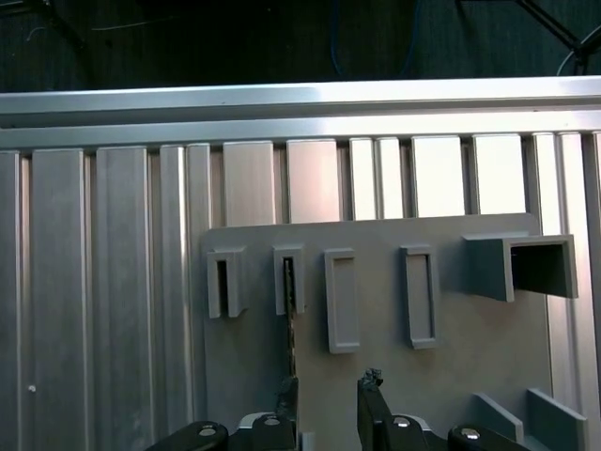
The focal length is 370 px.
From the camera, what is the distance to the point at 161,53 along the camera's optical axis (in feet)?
3.374

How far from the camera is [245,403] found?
0.723ft

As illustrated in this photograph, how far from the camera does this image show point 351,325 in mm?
213

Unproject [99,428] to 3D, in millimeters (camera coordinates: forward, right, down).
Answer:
(223, -121, 120)

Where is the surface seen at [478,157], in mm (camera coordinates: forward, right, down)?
(235, 114, -46)

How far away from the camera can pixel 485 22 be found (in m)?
1.060

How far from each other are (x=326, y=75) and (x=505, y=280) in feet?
3.168

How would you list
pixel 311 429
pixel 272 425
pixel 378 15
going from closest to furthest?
pixel 272 425 < pixel 311 429 < pixel 378 15

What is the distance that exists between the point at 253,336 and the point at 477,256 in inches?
5.47

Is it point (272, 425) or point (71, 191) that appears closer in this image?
point (272, 425)

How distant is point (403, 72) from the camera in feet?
3.428

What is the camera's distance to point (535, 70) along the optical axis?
3.466 feet

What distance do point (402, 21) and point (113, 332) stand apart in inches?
44.65

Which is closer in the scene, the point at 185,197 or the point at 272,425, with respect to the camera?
the point at 272,425

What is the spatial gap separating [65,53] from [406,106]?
114.7cm

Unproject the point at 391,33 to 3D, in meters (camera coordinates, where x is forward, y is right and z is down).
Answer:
(1.050, 0.261, -0.560)

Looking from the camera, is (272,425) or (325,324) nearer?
(272,425)

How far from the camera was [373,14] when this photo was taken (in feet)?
3.449

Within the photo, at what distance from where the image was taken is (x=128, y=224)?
0.227 metres

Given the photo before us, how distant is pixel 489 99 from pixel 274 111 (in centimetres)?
13.7

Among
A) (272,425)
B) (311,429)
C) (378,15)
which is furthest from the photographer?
(378,15)

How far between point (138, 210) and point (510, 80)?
24.9 centimetres

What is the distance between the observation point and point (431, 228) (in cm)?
22.6
